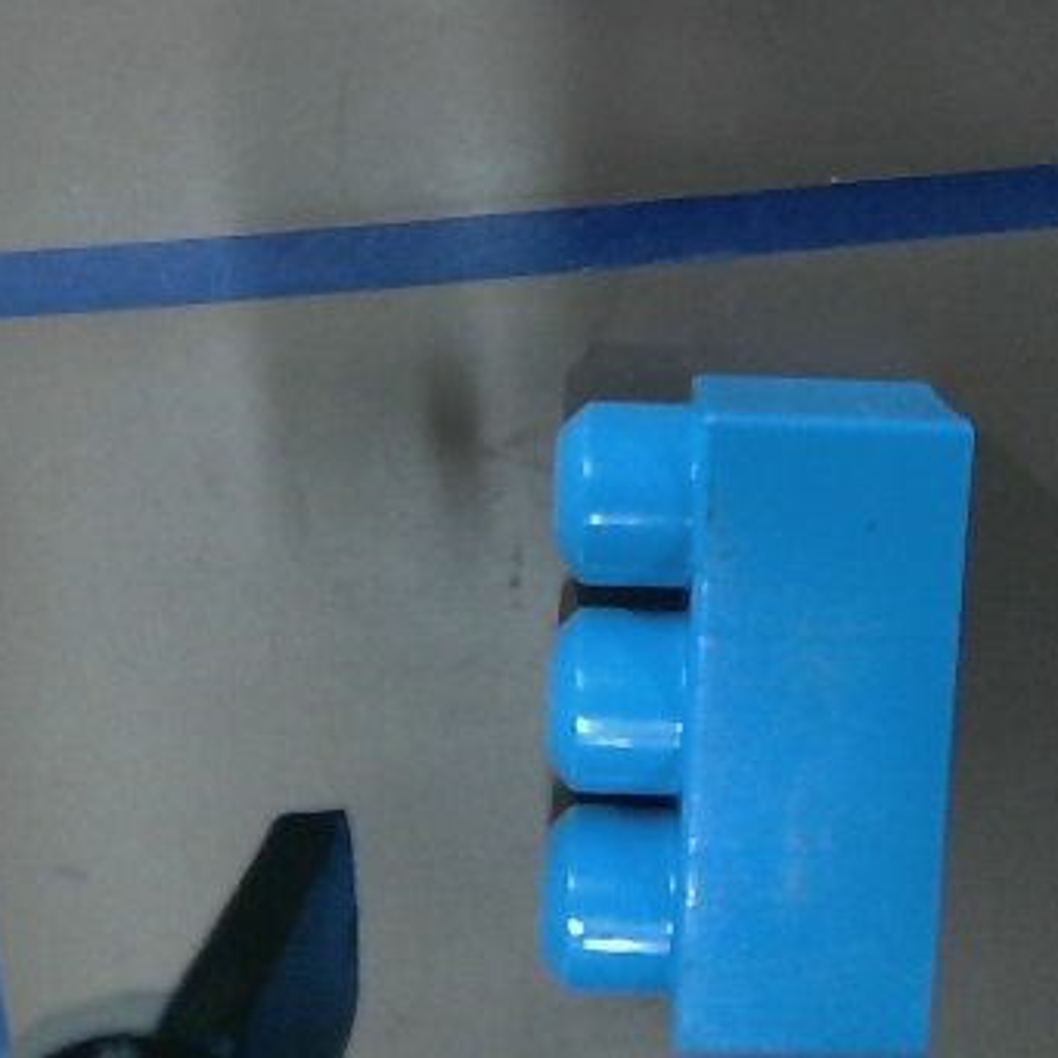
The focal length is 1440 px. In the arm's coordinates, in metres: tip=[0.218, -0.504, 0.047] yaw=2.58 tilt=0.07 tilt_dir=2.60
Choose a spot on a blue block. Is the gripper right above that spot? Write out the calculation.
Blue block: at (761, 721)
Where the gripper would land: (764, 711)
Offset right in the image ≈ 0.000 m
Offset up in the image ≈ -0.001 m
Image right, in the arm's axes = (cos(yaw), sin(yaw)) = (cos(2.58), sin(2.58)) = (-0.846, 0.533)
Image up, in the arm's axes = (-sin(yaw), cos(yaw)) = (-0.533, -0.846)
Move = offset right × image right + offset up × image up = 0.000 × (-0.846, 0.533) + (-0.001) × (-0.533, -0.846) = (0.001, 0.001) m
New position = tip + move = (0.218, -0.504) + (0.001, 0.001) = (0.219, -0.503) m
Length of the move = √(0.001² + 0.001²) = 0.001 m
Lined up (within 0.02 m)? 0.001 < 0.02, so yes
